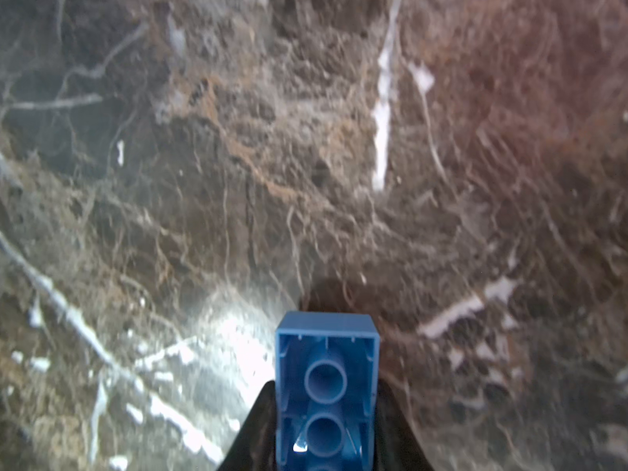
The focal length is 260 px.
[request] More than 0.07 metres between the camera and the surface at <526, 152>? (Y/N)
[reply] Y
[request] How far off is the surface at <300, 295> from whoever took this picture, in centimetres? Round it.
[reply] 11 centimetres.
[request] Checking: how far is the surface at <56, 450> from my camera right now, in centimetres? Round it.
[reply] 12 centimetres, roughly.
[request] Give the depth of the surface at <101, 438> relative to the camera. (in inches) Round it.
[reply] Roughly 5 inches.
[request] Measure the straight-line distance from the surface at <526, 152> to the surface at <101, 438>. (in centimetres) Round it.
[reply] Somewhere around 21 centimetres.
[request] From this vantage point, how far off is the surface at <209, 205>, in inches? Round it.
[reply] Depth: 4 inches.
